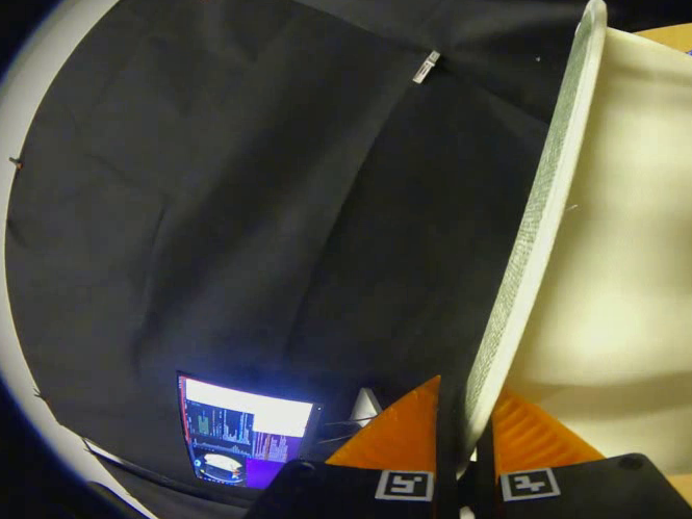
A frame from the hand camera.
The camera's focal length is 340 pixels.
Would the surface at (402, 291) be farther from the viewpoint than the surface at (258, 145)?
yes
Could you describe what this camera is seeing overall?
A gripper with two orange fingers and square black-and-white markers reaches in from the bottom, with the rim of a pale, fabric-like object between its fingers. Dark cloth fills most of the background, with a clip on it near the top. A lit screen showing colourful windows is at the lower left.
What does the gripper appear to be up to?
It seems to be gripping or handling the edge of a pale, fabric-like object.
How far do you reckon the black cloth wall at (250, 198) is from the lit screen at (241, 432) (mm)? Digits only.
669
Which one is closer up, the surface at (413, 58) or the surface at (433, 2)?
surface at (433, 2)
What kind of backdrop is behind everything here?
A dark cloth backdrop
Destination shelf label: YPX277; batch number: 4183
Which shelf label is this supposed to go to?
Shelf YPX277
